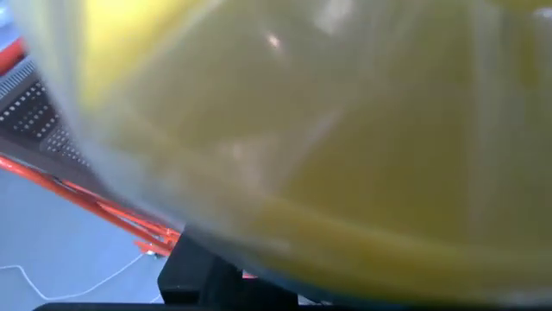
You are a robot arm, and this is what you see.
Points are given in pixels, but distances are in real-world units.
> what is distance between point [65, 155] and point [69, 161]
~3.0 cm
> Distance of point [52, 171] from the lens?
~39.0 cm
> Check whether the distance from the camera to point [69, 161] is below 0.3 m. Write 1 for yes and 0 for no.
0
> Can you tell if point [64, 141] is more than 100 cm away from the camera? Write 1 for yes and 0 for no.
0
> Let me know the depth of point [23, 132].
~46.8 cm
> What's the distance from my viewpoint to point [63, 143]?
~48.7 cm
